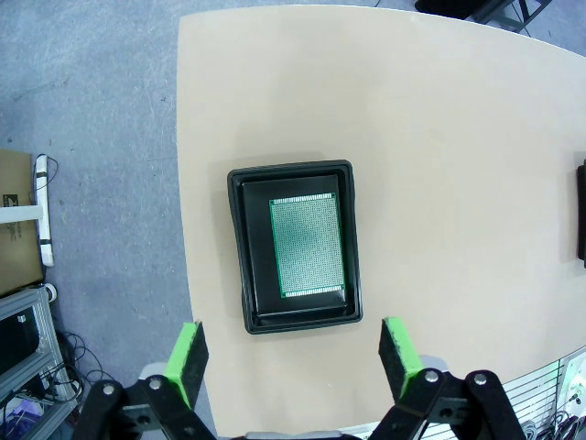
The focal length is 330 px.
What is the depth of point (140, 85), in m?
1.186
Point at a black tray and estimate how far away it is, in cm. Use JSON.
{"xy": [240, 248], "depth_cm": 35.9}
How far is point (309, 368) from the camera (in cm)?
41.0
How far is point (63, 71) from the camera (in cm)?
113.8
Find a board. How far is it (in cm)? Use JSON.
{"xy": [309, 244], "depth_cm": 39.4}
